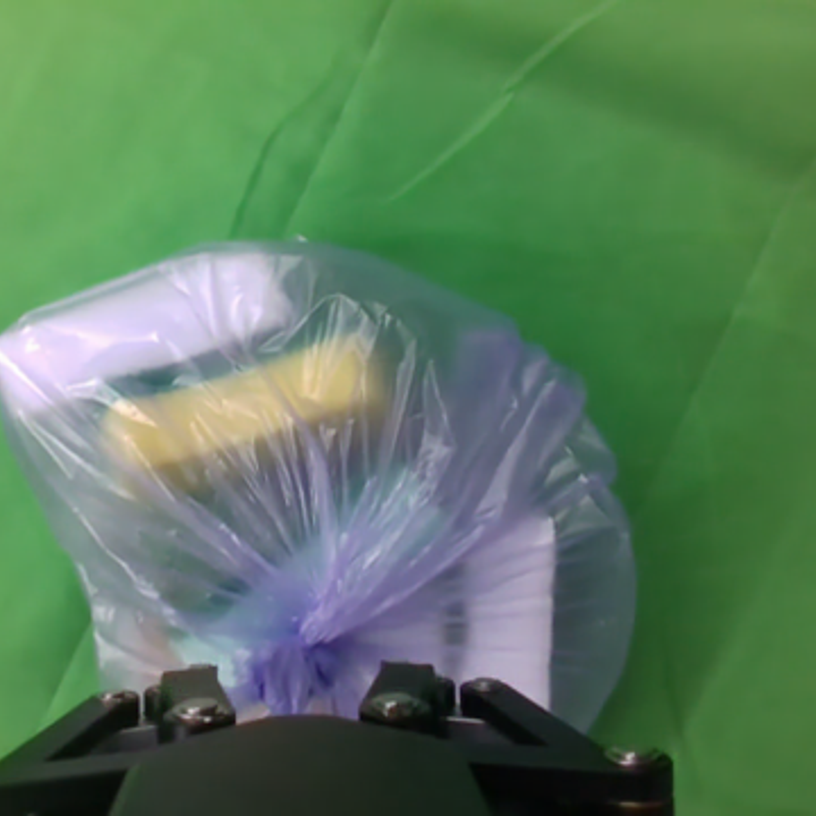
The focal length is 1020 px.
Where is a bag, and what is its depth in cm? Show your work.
Position in the image: (316, 456)
Opposite edges: (28, 472), (608, 491)
Span in the image = sqrt((608 - 28)^2 + (491 - 472)^2) = 580 px
Actual span ≈ 19.6 cm
Depth = focal length * actual span / span in the image = 1020 * 19.6 / 580 = 34.5 cm
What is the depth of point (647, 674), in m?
0.425
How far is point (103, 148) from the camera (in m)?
0.419
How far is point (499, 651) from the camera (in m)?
0.357
